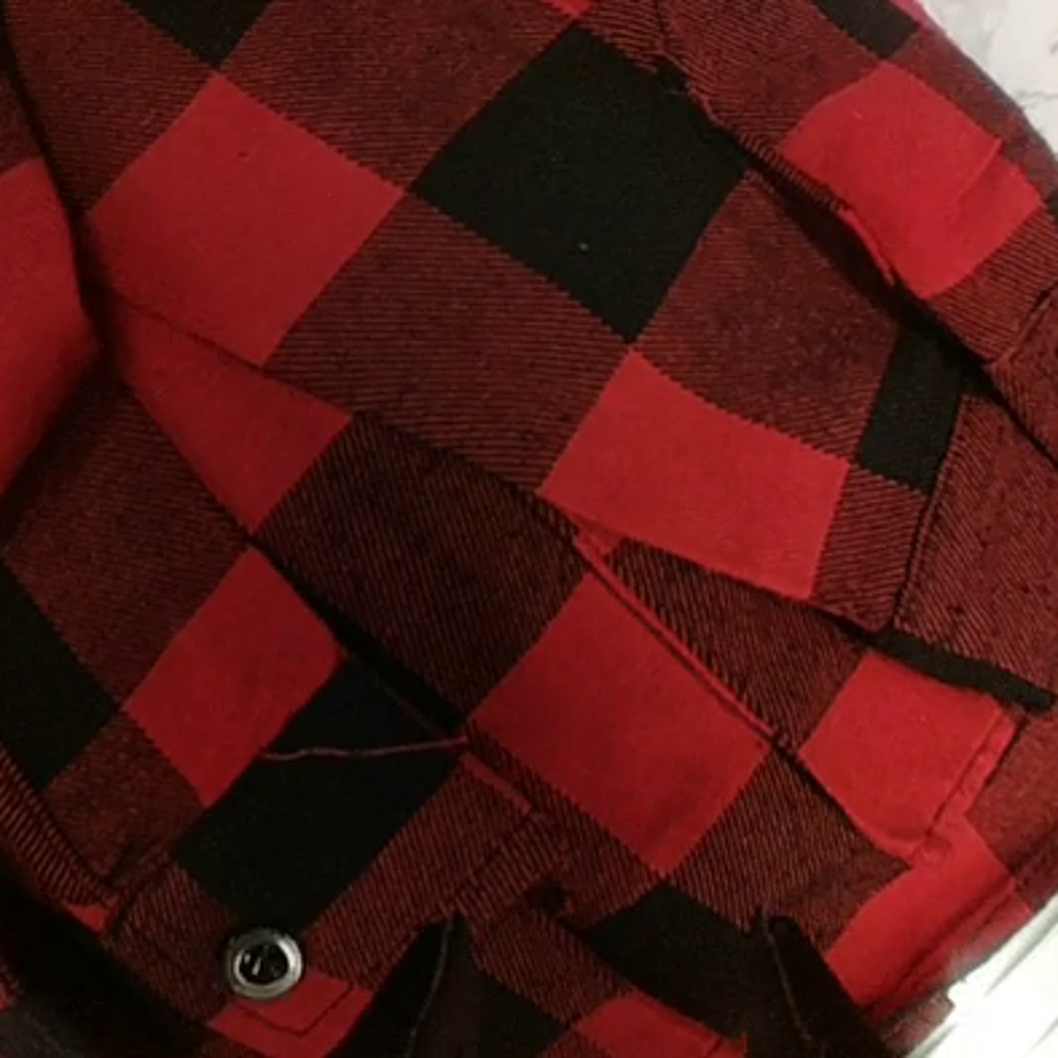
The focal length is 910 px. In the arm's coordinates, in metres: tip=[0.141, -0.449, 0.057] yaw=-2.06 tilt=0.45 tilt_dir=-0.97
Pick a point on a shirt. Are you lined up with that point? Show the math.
Shirt: at (439, 393)
Going straight down, the gripper lands at: (559, 845)
Offset right in the picture ≈ -0.015 m
Offset up in the picture ≈ 0.064 m
Picture right, in the arm's axes = (cos(yaw), sin(yaw)) = (cos(-2.06), sin(-2.06)) = (-0.470, -0.883)
Picture up, in the arm's axes = (-sin(yaw), cos(yaw)) = (0.883, -0.470)
Move = offset right × picture right + offset up × picture up = -0.015 × (-0.470, -0.883) + 0.064 × (0.883, -0.470) = (0.064, -0.017) m
New position = tip + move = (0.141, -0.449) + (0.064, -0.017) = (0.205, -0.466) m
Length of the move = √(0.064² + (-0.017)²) = 0.066 m
Lined up (within 0.02 m)? 0.066 ≥ 0.02, so no
